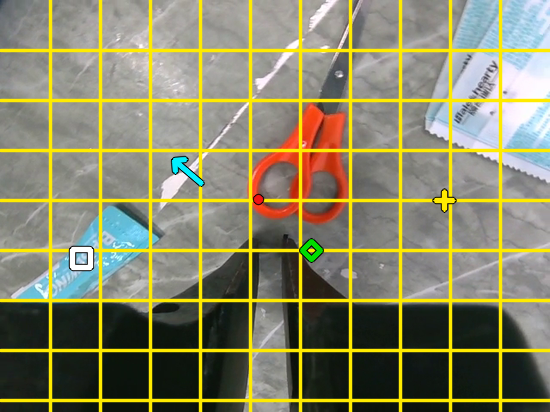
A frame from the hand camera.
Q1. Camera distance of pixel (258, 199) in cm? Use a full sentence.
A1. In camera coordinates, pixel (258, 199) has a depth of 13.8 centimetres.

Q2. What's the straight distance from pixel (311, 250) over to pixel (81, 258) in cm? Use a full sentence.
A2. The distance of pixel (311, 250) from pixel (81, 258) is about 10.0 centimetres.

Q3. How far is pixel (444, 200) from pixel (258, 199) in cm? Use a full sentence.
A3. Going straight from pixel (444, 200) to pixel (258, 199) covers 7.8 centimetres.

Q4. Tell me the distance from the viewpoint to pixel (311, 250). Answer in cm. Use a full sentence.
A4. Pixel (311, 250) lies at roughly 15.1 centimetres from the camera.

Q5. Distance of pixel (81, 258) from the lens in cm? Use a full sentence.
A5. The distance between the camera and pixel (81, 258) comes out to 14.6 centimetres.

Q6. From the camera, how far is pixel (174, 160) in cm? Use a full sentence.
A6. The distance from the camera to pixel (174, 160) is 13.4 centimetres.

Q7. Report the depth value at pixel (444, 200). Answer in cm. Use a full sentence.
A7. Measured from the camera, pixel (444, 200) is 14.1 centimetres away.

